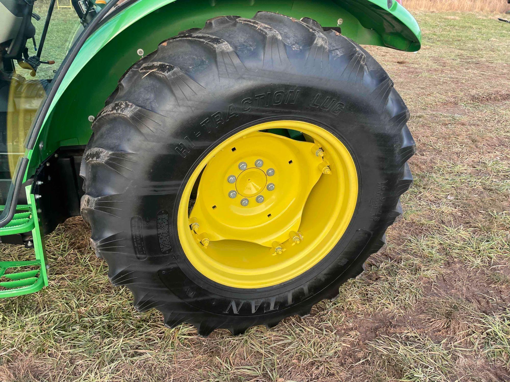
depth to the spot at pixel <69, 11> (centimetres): 252
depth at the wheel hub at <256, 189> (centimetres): 243
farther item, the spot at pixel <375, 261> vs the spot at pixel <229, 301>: spot at pixel <375, 261>
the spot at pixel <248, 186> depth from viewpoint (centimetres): 241
